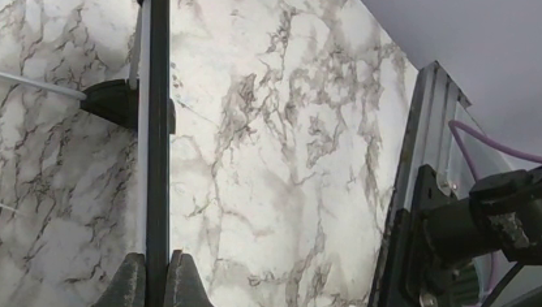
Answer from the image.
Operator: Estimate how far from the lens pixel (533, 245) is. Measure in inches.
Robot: Maybe 21 in.
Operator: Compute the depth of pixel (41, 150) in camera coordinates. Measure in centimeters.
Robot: Depth: 34 cm.
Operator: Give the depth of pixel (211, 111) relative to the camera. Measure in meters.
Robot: Pixel (211, 111) sits about 0.47 m away.
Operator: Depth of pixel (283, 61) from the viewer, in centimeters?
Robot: Around 58 cm.
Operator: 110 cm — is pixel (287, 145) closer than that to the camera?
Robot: yes
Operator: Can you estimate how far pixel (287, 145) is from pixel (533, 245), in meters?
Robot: About 0.24 m, straight-line.
